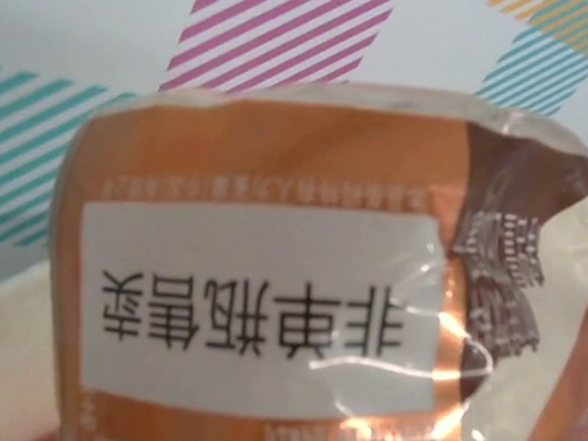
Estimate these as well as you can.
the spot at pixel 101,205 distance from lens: 6.0 cm
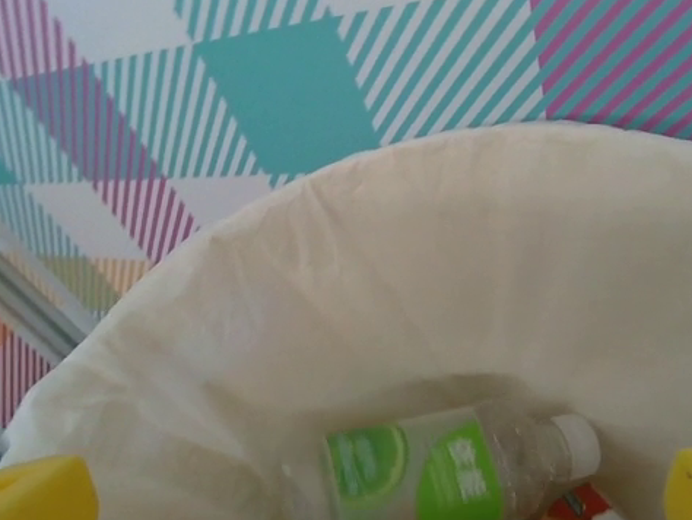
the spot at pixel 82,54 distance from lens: 34.6 cm
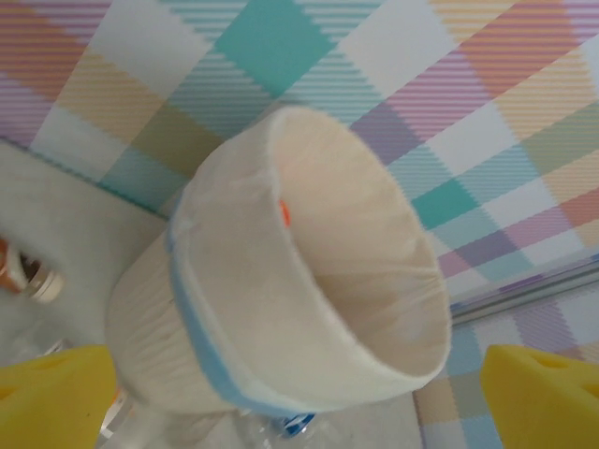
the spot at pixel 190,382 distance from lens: 34.0 cm
